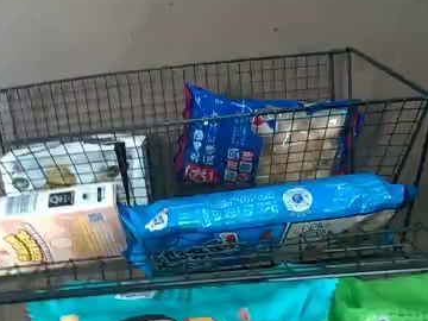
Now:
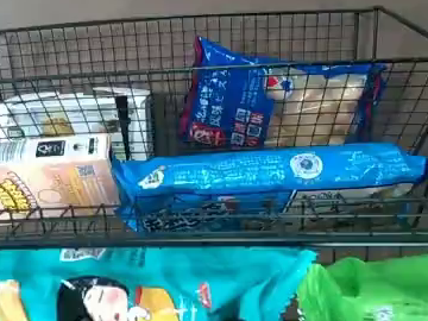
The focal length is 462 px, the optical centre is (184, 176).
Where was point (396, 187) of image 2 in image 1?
[380, 213]
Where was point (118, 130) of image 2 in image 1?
[118, 174]
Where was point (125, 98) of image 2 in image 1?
[123, 144]
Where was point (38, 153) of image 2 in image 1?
[50, 204]
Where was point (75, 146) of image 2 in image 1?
[84, 196]
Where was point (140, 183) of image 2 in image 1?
[147, 226]
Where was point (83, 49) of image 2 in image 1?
[81, 100]
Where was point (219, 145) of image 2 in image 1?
[214, 182]
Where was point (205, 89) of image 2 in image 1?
[197, 132]
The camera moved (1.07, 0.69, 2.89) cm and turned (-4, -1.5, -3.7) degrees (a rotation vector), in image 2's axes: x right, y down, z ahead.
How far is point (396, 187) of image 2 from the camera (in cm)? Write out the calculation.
Same point in image 1: (380, 213)
Lens distortion: small
With the camera's turn undone = (380, 213) rotated by (4, 1.5, 3.7) degrees = (392, 194)
Shift in y = 194 − 187 = 7 px, too small to triangulate
Depth ≈ 32.6 cm
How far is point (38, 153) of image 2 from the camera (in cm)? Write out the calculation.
Same point in image 1: (50, 204)
Lens distortion: small
With the camera's turn undone = (50, 204) rotated by (4, 1.5, 3.7) degrees = (63, 163)
Shift in x = 63 − 38 = 25 px
Pixels from centre = 63 − 184 = -121 px
Depth = (focal length × move right − pixels from centre × move ahead) ÷ shift = (462 × 1.07 − (-121) × 2.89) ÷ 25 = (494.34 − (-349.69)) ÷ 25 = 844.03 ÷ 25 = 33.8 cm
